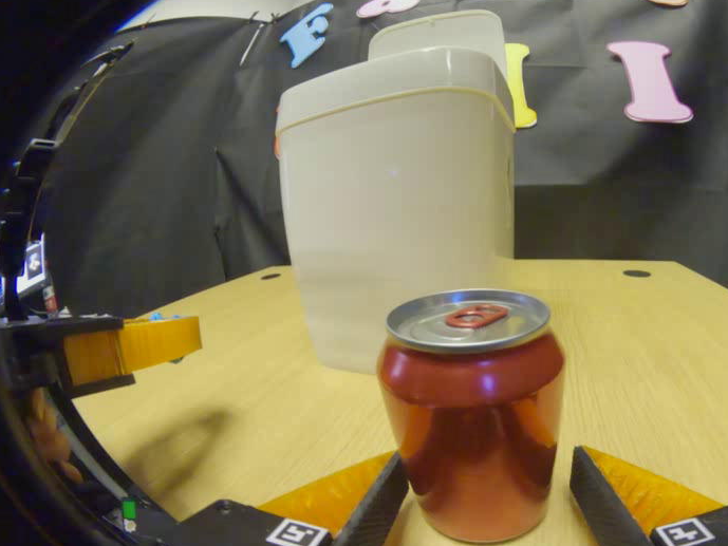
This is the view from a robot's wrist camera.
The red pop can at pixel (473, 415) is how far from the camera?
about 0.081 metres
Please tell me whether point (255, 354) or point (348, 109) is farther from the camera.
point (255, 354)
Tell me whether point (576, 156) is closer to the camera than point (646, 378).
no
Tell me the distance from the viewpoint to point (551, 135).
about 0.640 metres
